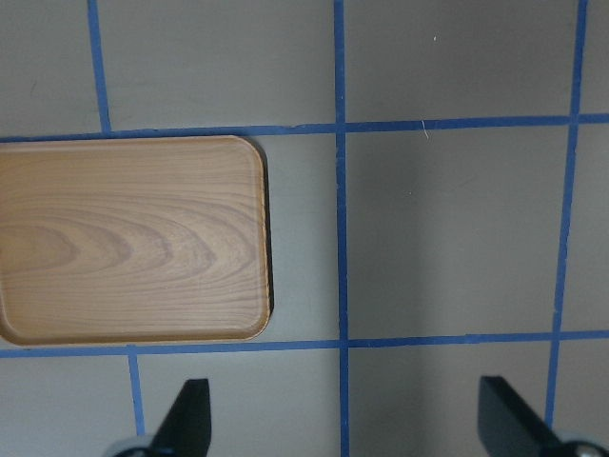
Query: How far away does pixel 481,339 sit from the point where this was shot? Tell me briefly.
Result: Its depth is about 499 mm.
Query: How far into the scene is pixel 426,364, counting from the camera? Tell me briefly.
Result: Approximately 504 mm.
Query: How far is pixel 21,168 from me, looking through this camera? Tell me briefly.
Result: It's 459 mm away.
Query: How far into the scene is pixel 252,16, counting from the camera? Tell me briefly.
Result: Roughly 433 mm from the viewpoint.
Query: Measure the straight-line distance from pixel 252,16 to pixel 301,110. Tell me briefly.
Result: approx 102 mm
